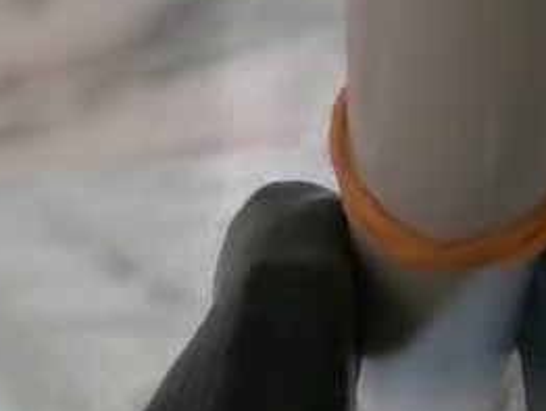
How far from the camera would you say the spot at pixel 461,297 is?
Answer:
0.080 metres.
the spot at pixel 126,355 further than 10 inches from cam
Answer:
Yes.
